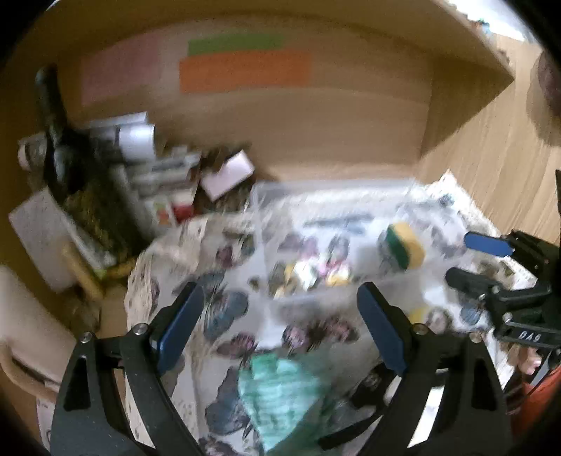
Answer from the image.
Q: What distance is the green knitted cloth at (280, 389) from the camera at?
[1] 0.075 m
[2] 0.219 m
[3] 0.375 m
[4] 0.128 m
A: [4]
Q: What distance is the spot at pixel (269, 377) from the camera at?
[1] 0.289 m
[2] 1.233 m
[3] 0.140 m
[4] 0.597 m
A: [3]
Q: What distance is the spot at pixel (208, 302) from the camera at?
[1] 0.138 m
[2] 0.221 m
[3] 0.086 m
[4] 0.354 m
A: [2]
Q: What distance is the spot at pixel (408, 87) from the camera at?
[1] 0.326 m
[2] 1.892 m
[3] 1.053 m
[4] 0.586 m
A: [1]
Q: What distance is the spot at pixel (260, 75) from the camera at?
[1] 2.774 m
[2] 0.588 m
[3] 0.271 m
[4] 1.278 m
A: [3]
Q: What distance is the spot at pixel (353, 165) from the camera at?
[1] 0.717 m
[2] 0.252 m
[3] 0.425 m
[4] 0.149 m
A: [3]
